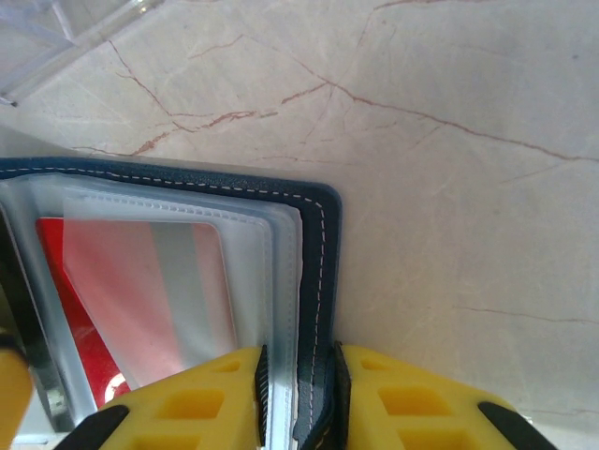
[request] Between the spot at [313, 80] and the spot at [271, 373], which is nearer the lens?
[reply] the spot at [313, 80]
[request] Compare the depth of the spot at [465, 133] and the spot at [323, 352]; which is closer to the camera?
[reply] the spot at [465, 133]
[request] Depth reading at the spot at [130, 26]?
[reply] ~7.8 centimetres
